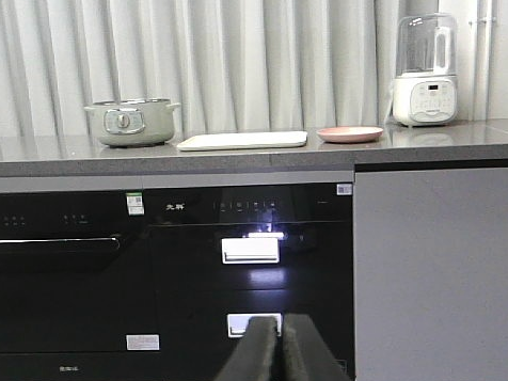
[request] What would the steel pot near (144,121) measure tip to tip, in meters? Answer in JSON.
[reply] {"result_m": 0.25}
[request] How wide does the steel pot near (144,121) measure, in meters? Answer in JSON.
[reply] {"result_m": 0.13}
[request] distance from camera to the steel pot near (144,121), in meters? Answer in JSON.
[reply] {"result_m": 1.60}
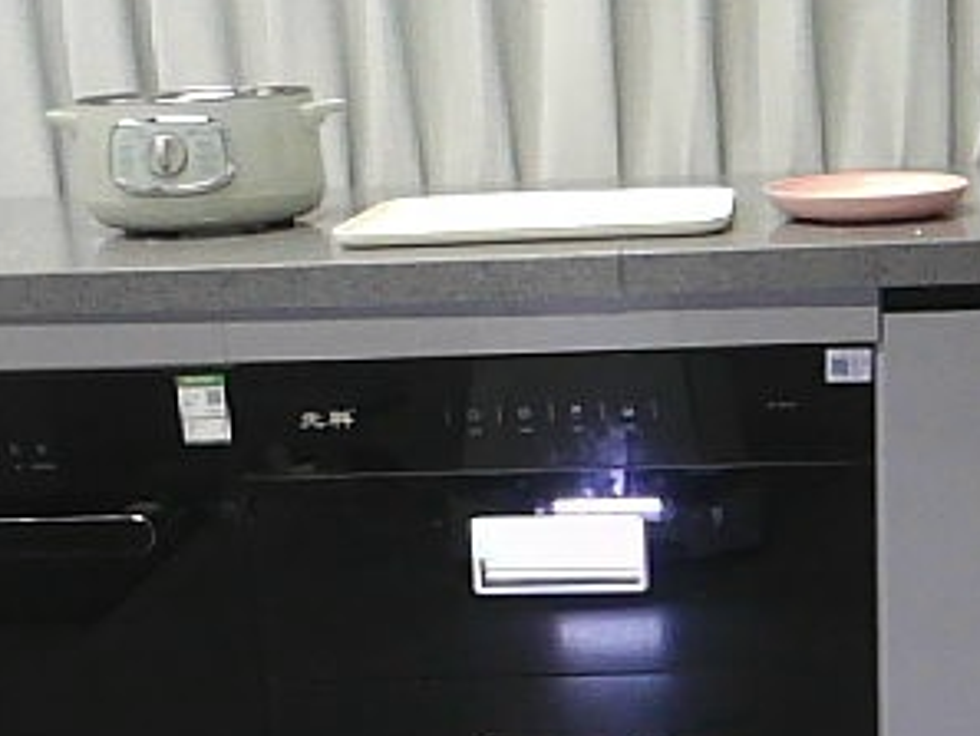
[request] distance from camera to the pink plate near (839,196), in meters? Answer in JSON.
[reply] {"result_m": 1.53}
